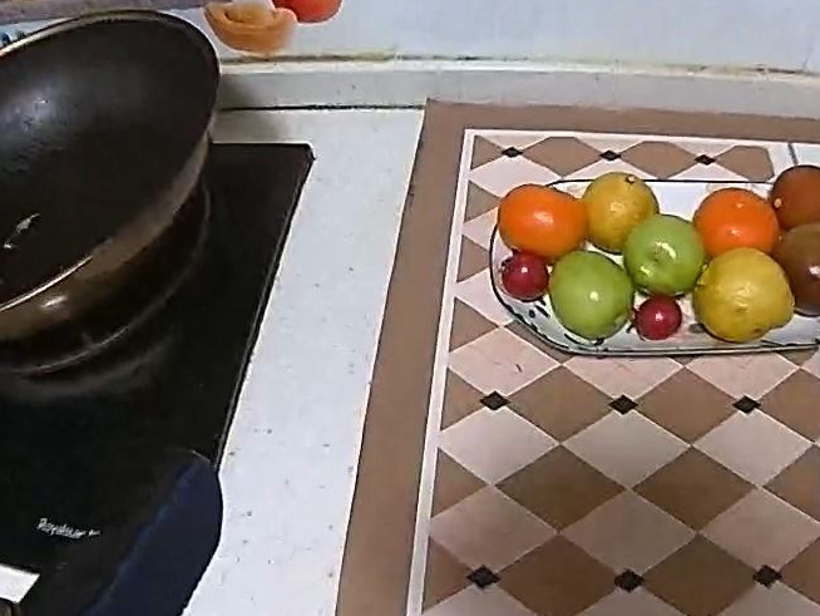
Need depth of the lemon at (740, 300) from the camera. Approximately 47.7 centimetres.
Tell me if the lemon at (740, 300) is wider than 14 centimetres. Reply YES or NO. NO.
